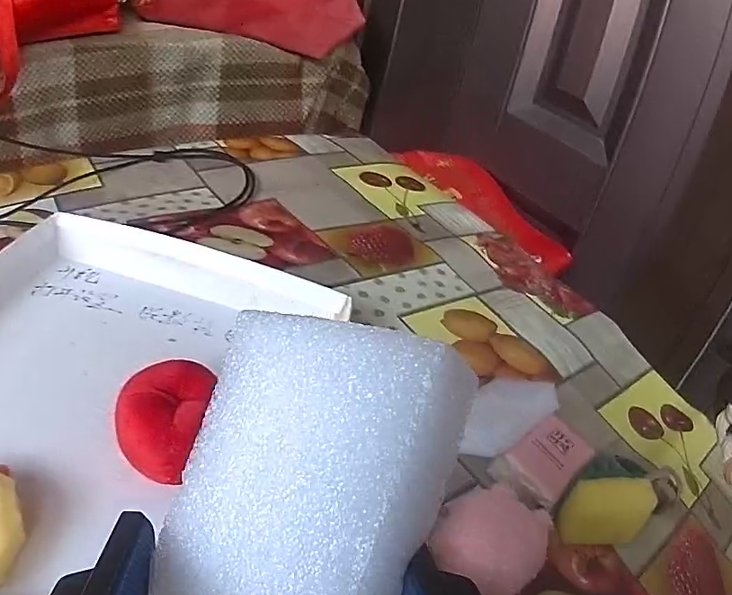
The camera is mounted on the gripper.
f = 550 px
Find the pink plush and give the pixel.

(x=491, y=537)

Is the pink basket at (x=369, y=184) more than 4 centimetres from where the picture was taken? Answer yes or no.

I can't answer that: there isn't a pink basket in the photo.

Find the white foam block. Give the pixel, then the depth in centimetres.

(x=316, y=528), 8.8 centimetres

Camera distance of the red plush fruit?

25.2 centimetres

